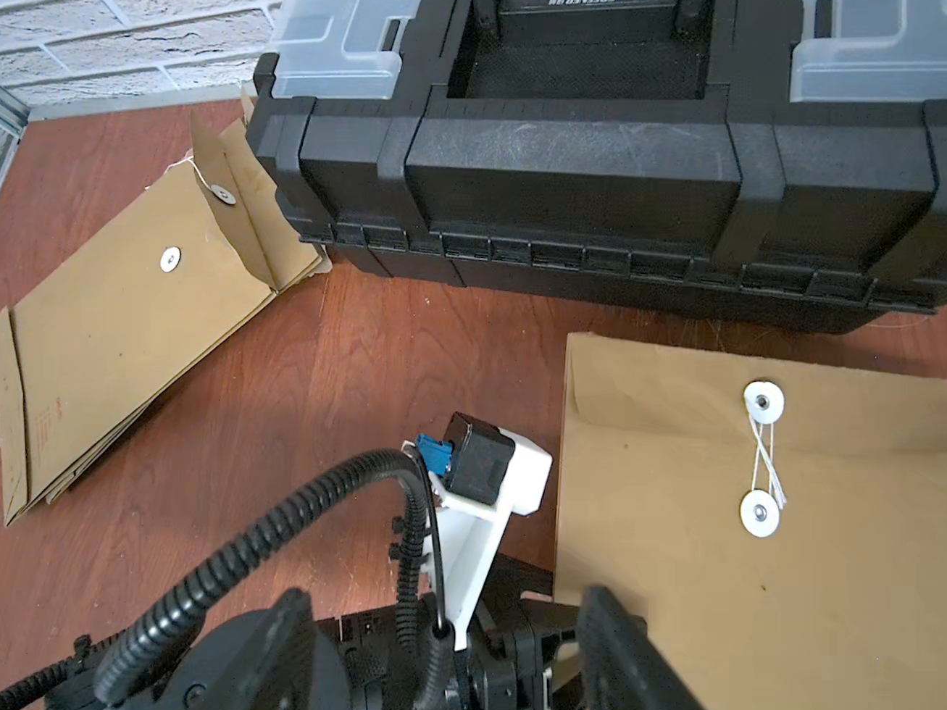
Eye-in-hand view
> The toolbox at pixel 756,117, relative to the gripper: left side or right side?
Right.
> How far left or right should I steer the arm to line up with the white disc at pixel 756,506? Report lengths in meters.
Right 0.191 meters.
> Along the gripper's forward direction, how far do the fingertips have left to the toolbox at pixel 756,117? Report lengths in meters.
0.168 meters.
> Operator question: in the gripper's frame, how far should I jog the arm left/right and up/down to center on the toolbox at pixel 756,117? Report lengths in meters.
Right 0.131 meters / up 0.074 meters.
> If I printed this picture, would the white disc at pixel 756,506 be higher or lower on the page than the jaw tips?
Higher.
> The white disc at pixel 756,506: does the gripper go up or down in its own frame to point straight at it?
Down.
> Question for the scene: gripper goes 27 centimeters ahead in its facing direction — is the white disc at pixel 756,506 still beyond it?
No.
